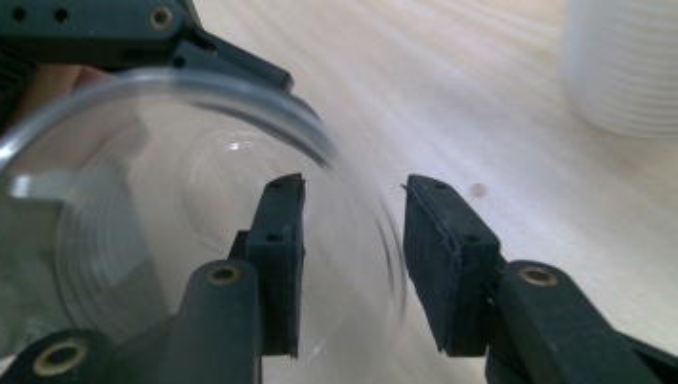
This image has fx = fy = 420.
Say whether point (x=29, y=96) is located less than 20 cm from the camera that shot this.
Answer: yes
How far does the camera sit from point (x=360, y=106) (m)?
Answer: 0.222 m
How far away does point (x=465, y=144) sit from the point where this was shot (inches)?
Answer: 7.4 in
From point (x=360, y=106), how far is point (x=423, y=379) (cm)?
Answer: 13.4 cm
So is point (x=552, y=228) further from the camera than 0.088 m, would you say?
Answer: yes
